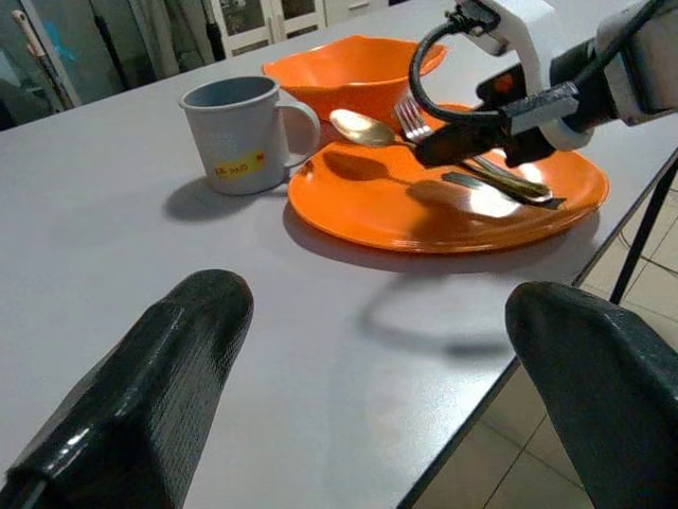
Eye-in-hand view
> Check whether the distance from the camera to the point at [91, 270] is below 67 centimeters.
Yes.
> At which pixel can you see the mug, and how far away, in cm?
[247, 163], 35 centimeters
